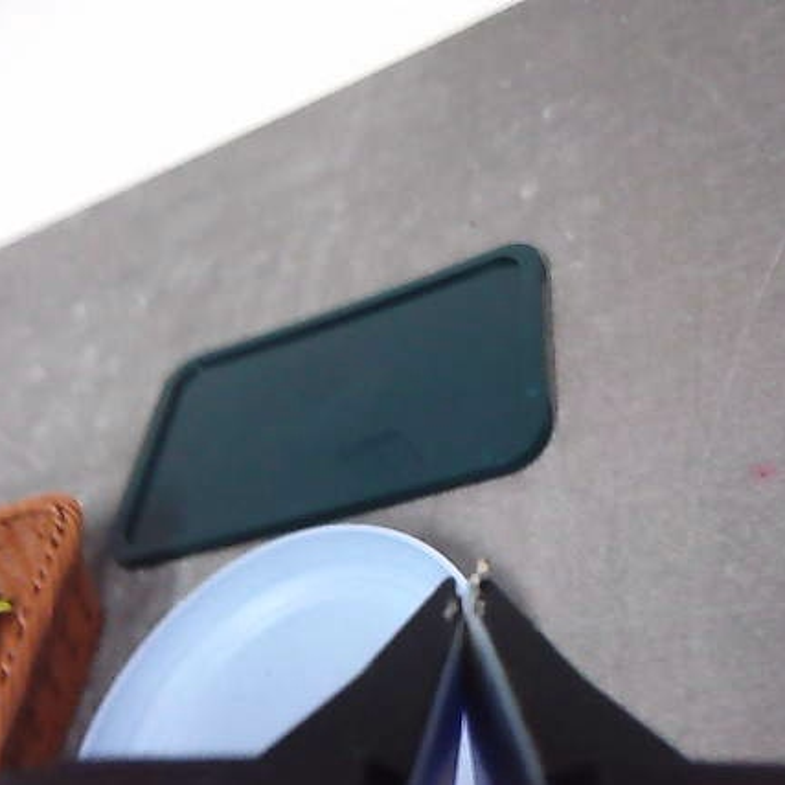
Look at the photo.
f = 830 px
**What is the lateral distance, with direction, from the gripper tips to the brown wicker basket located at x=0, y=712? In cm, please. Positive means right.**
-19.5

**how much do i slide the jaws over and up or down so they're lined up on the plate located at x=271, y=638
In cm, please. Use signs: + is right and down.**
(-9.2, +15.7)

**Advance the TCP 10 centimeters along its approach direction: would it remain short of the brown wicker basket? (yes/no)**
yes

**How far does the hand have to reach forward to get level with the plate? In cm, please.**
22.6

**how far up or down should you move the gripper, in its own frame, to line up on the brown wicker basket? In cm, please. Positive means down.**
+16.0

